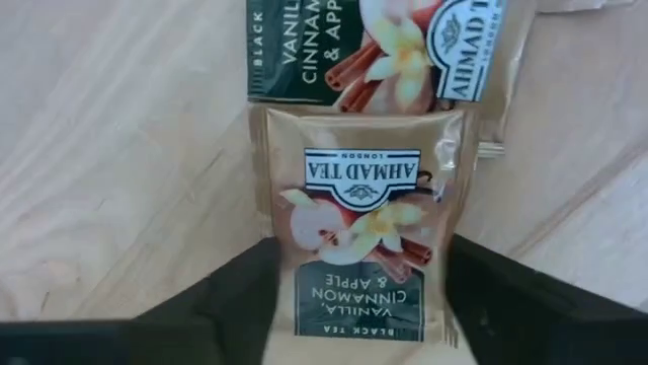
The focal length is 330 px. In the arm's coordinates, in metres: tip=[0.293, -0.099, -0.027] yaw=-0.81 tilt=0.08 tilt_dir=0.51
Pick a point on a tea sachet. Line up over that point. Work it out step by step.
Tea sachet: pixel (360, 238)
Where the gripper would land: (356, 243)
Gap right in the image: about -0.002 m
Gap up in the image: about 0.011 m
Image right, in the arm's axes = (cos(yaw), sin(yaw)) = (cos(-0.81), sin(-0.81)) = (0.689, -0.724)
Image up, in the arm's axes = (-sin(yaw), cos(yaw)) = (0.724, 0.689)
Move = gap right * image right + gap up * image up = -0.002 * (0.689, -0.724) + 0.011 * (0.724, 0.689) = (0.007, 0.009) m
Target = tip + move = (0.293, -0.099) + (0.007, 0.009) = (0.300, -0.090) m
Distance to move = sqrt(0.007^2 + 0.009^2) = 0.011 m
Lined up to begin with (within 0.02 m)? 0.011 < 0.02, so yes
